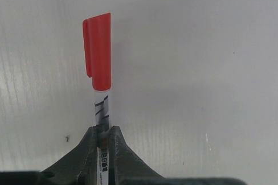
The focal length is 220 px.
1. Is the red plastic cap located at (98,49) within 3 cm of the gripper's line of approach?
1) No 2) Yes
1
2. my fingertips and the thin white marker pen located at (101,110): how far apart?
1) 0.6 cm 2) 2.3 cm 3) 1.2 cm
2
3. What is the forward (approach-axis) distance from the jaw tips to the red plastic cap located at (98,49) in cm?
1.2 cm
